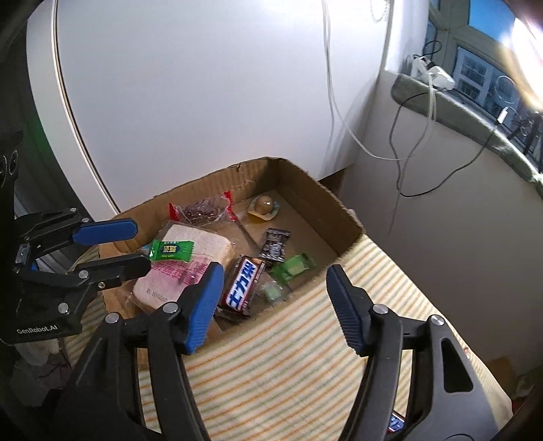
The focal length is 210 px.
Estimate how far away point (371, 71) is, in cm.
37.9
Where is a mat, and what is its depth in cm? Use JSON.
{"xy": [288, 356], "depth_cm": 17.3}
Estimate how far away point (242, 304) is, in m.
0.187
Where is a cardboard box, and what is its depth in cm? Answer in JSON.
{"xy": [340, 209], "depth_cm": 22.3}
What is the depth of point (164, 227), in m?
0.220
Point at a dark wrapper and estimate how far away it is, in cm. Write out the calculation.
Position in the image: (276, 245)
Opposite edges: (264, 242), (285, 247)
Apparent size = √((285 − 264)² + (247 − 242)²) = 22 px
Actual size ≈ 2.5 cm
Distance = focal length × actual size ÷ apparent size = 210 × 2.5 ÷ 22 = 23.9 cm
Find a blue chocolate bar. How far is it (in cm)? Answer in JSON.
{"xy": [243, 287], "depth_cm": 19.7}
